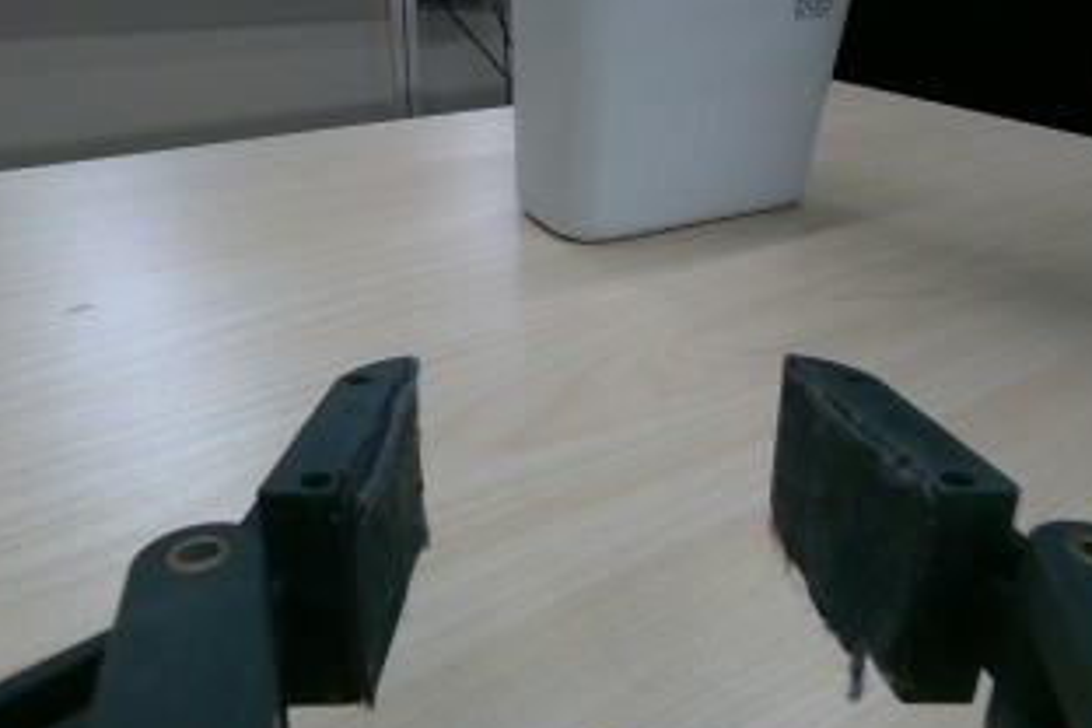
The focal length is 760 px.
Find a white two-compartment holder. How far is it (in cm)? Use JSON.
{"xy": [673, 85], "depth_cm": 30.8}
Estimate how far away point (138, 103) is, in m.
1.437
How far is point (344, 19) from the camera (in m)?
1.563
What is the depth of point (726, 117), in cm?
33.0
